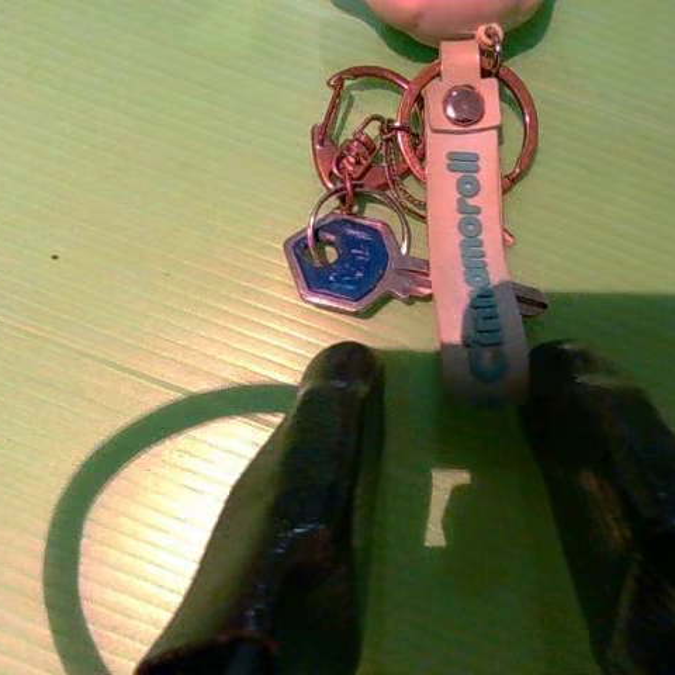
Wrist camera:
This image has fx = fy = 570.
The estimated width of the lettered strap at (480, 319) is 1.3 centimetres.
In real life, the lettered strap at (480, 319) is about 7.0 centimetres long.
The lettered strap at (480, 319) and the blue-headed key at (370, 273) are 2.3 centimetres apart.
